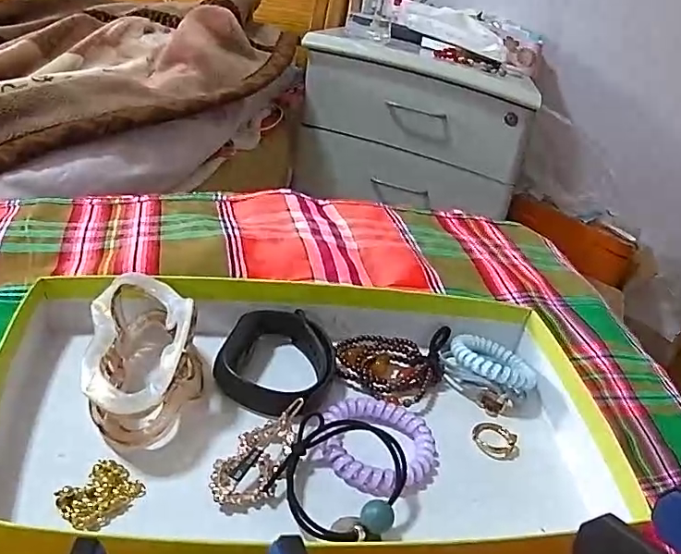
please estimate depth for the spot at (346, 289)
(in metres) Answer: 0.300 m
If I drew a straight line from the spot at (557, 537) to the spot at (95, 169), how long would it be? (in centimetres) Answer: 56.1 cm
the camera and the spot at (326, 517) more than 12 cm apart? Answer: yes
